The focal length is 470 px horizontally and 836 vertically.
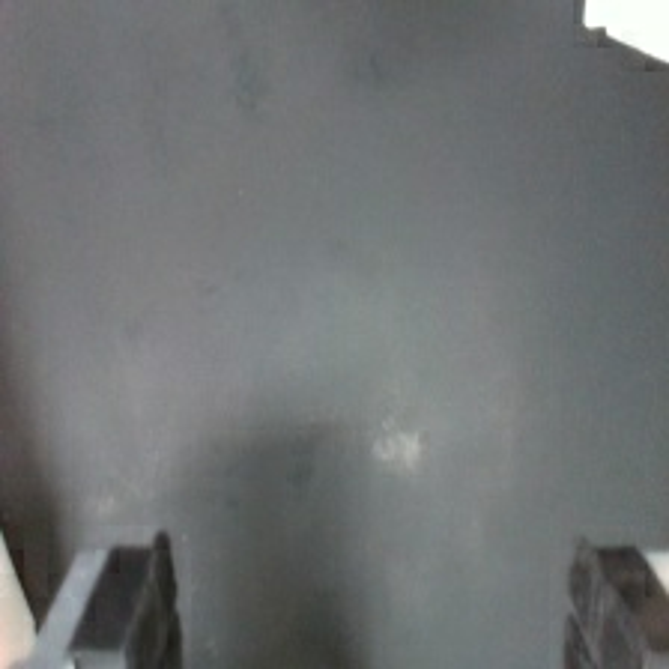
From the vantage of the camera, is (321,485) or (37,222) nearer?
(37,222)

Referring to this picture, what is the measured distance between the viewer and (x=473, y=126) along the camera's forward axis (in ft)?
0.417

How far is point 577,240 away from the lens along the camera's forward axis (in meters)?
0.138

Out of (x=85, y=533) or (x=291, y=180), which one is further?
(x=85, y=533)

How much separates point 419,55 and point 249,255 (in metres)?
0.054

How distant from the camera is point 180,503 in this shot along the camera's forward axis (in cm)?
15.1

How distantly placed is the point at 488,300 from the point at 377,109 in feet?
0.155

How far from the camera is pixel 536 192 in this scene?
0.133m

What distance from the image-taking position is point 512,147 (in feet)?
0.425

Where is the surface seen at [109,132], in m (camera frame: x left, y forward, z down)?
(0.058, 0.120, -0.028)

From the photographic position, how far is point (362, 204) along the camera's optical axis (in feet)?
0.427

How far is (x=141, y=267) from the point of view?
130 millimetres

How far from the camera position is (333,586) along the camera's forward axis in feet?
0.540

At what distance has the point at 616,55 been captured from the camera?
0.125 metres

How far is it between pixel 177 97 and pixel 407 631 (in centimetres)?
12.8

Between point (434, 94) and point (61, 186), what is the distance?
0.321 ft

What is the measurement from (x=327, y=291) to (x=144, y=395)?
5.7 cm

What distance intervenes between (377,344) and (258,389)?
0.037m

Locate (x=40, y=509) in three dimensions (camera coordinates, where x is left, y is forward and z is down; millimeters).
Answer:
(93, 147, 31)

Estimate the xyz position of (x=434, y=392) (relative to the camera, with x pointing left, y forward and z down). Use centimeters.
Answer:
(-3.0, 14.8, 1.1)
